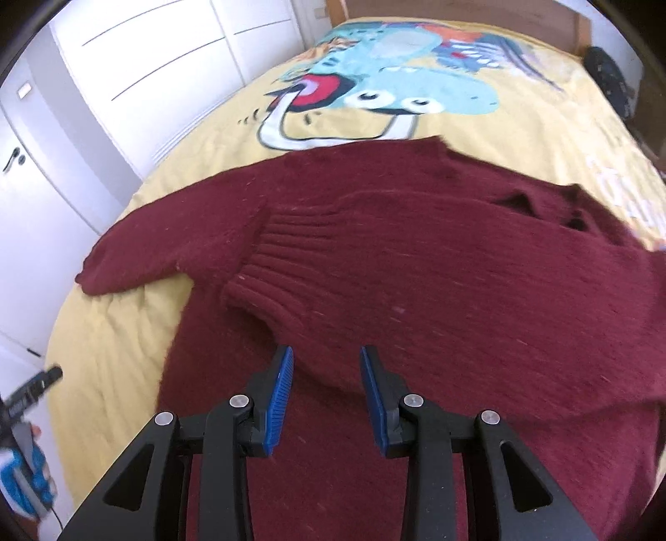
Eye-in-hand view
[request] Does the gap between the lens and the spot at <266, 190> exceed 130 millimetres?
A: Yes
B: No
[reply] A
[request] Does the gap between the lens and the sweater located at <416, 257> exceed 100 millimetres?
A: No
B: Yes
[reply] B
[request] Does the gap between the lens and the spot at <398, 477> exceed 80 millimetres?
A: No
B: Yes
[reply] B
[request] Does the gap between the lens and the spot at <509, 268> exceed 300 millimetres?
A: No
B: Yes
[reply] A
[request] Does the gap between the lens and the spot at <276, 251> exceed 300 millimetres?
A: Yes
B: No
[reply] B
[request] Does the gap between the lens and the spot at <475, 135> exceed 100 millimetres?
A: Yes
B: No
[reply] A
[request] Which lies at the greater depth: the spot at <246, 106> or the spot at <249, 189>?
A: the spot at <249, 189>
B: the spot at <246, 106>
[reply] B
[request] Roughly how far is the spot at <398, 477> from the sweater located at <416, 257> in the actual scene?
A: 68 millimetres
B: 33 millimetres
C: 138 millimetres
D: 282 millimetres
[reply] C
